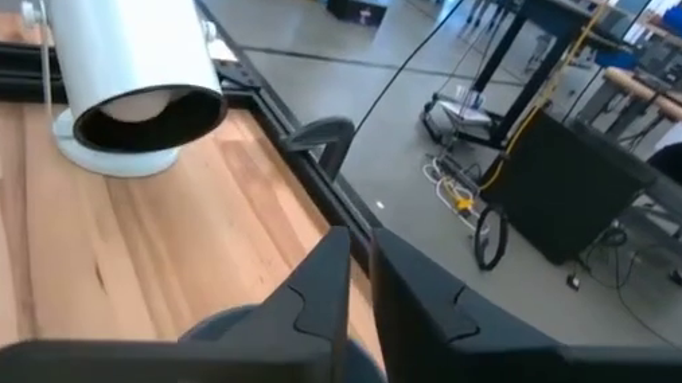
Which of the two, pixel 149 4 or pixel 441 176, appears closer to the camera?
pixel 149 4

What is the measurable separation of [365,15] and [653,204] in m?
2.752

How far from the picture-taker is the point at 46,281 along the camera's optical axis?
0.859 feet

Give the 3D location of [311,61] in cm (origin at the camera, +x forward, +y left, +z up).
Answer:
(302.6, 20.7, 89.6)

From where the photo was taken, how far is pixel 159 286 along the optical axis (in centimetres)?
29.0

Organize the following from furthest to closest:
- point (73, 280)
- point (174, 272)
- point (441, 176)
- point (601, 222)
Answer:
1. point (441, 176)
2. point (601, 222)
3. point (174, 272)
4. point (73, 280)

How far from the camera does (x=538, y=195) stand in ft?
7.344

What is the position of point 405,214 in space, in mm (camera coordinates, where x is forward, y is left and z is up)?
(2053, -298, -108)

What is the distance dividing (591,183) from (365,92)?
1.488m

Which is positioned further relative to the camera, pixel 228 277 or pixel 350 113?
pixel 350 113

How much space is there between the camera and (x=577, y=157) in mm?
2086

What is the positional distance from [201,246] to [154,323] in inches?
2.94

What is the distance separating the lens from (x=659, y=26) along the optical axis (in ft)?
12.011

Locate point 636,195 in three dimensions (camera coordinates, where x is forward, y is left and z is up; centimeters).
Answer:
(199.1, -132.1, -1.9)

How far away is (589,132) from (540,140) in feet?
0.833

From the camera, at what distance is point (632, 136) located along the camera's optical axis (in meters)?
2.590

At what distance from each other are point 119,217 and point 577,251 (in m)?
2.300

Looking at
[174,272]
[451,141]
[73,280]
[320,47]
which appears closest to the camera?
[73,280]

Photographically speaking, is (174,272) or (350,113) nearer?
(174,272)

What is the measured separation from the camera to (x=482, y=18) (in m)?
4.749

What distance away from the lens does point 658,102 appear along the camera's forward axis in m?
2.070

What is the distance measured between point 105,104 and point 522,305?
1921 mm

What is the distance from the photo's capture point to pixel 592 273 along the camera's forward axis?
230.6 centimetres
